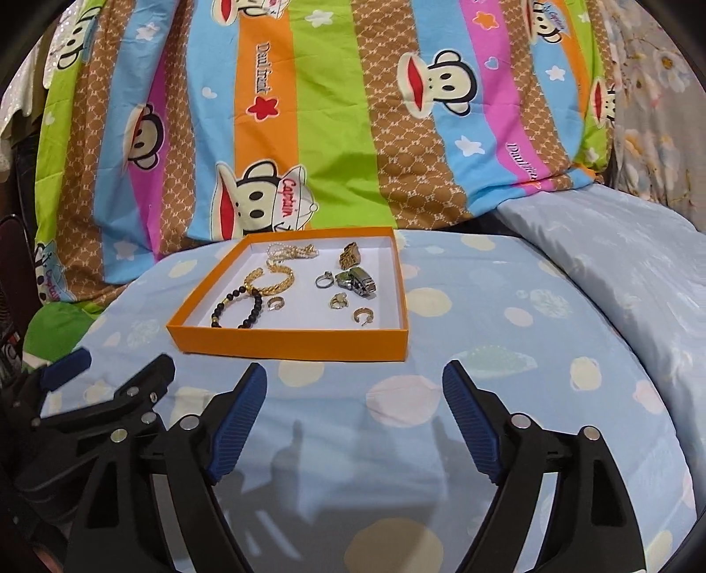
Check whether the distance from the camera to the spot at (569, 377) exceeds 100 millimeters. yes
distance from the spot at (210, 251) to the spot at (438, 321)? 374 millimeters
How far is the spot at (534, 328) from me, looking through this camera? 210 millimeters
